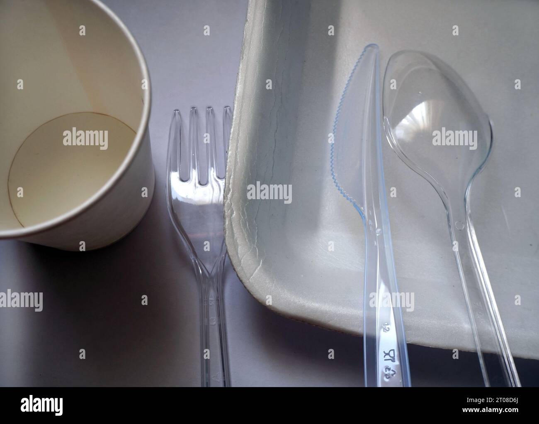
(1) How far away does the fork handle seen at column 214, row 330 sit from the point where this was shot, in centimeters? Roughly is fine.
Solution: 19 cm
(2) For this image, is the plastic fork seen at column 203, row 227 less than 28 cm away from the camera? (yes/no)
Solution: yes
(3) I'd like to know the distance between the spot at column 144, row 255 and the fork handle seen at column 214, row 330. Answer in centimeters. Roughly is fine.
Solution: 4 cm
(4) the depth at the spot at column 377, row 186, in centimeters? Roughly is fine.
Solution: 19 cm
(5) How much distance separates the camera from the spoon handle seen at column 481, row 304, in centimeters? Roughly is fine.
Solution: 19 cm
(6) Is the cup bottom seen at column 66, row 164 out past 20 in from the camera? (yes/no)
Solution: no
